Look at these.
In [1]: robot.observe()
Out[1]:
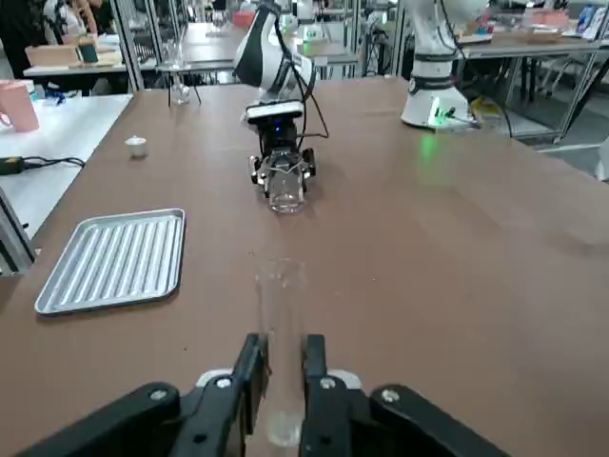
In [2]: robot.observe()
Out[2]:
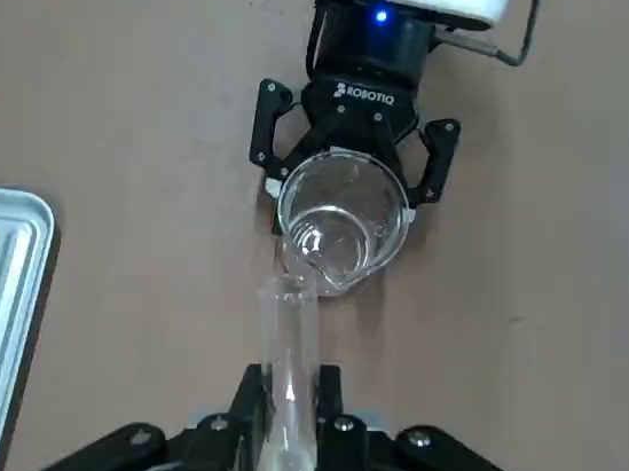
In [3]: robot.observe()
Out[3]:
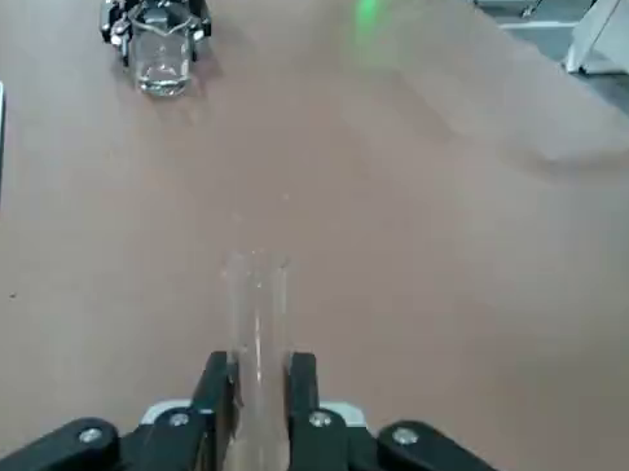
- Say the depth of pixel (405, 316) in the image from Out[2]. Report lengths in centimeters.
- ~34.7 cm
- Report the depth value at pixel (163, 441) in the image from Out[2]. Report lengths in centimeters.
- ~10.9 cm
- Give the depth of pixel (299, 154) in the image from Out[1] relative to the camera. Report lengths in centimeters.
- ~76.3 cm
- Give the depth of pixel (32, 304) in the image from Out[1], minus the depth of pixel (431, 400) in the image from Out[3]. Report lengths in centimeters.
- 10.2 cm
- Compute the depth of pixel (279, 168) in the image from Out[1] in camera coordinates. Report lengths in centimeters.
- ~73.6 cm
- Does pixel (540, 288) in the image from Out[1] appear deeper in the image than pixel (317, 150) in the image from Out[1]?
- No
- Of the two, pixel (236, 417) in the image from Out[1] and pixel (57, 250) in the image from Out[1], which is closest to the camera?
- Pixel (236, 417) in the image from Out[1]
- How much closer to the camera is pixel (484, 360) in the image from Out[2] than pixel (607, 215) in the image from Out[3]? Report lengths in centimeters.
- 30.7 cm
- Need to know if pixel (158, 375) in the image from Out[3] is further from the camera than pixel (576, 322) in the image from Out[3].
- No
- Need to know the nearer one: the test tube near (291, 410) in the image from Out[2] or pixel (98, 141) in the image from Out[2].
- The test tube near (291, 410) in the image from Out[2]
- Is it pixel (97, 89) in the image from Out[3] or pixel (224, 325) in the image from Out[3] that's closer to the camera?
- Pixel (224, 325) in the image from Out[3]
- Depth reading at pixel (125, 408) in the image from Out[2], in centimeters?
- ~30.2 cm
